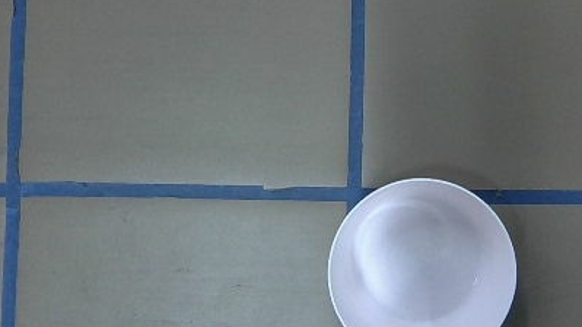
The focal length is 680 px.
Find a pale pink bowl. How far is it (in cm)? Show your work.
Position in the image: (422, 272)
Edges: (327, 274), (517, 274)
Apparent span = 517 - 327 = 190 px
Actual span ~ 12.1 cm
Depth = focal length * actual span / apparent span = 680 * 12.1 / 190 = 43.3 cm
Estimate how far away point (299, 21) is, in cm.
48.0
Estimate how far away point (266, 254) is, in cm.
47.3
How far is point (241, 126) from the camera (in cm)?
47.7
